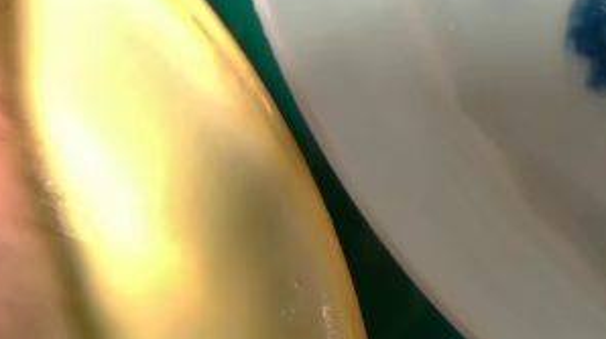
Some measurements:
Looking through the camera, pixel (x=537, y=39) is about 8.1 centimeters away.
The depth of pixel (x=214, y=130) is 9.0 centimeters.
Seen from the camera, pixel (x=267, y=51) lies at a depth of 9.0 centimeters.
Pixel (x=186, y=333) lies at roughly 9.8 centimeters from the camera.
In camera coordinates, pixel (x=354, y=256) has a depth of 9.2 centimeters.
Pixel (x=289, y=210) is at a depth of 8.9 centimeters.
